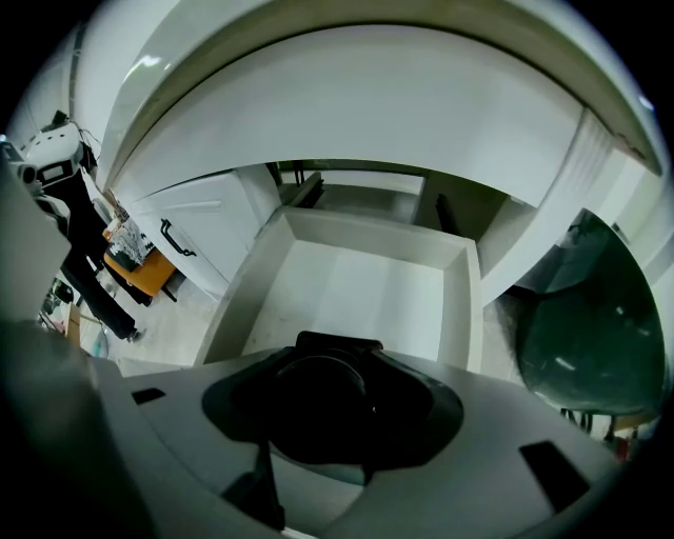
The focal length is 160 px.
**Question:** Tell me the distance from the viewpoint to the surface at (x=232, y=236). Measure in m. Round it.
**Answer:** Approx. 0.23 metres.

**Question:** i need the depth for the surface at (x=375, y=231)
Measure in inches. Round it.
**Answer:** Approx. 7 inches.

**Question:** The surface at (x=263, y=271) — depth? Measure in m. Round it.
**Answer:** Approx. 0.19 metres.

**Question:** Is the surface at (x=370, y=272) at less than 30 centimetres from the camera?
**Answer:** Yes.

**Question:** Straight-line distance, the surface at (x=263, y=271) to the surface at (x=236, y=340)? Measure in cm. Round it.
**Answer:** Approx. 9 centimetres.

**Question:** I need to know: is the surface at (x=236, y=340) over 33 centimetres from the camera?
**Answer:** No.

